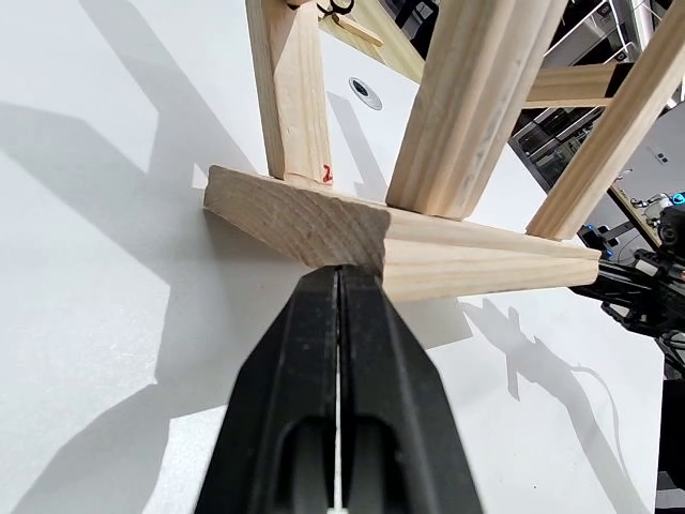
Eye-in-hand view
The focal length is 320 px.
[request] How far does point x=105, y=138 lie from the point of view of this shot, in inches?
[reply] 6.9 inches
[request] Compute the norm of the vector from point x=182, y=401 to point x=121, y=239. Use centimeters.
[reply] 8.0 centimeters
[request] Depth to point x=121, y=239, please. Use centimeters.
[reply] 15.2 centimeters
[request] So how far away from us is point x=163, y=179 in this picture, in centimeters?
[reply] 18.3 centimeters
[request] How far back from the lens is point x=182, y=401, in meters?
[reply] 0.134 meters
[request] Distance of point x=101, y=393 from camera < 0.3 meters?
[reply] yes
